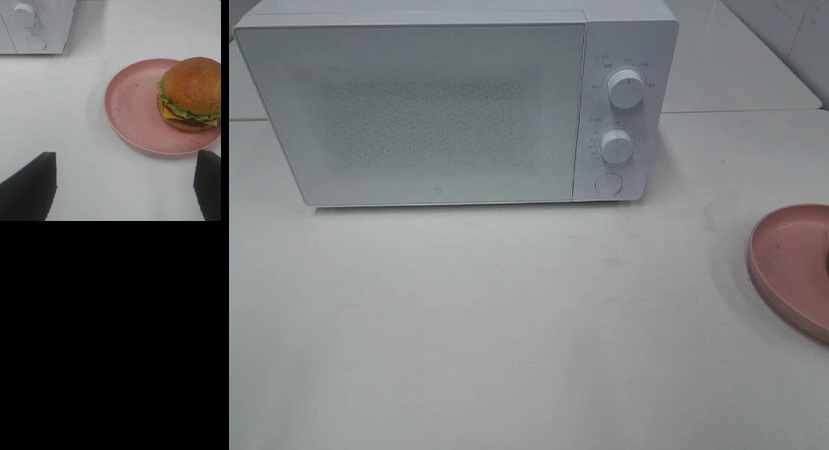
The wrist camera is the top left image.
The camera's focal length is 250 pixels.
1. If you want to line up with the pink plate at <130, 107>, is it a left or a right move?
For the pink plate at <130, 107>, it's right.
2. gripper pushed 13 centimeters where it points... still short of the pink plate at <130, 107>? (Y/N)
Y
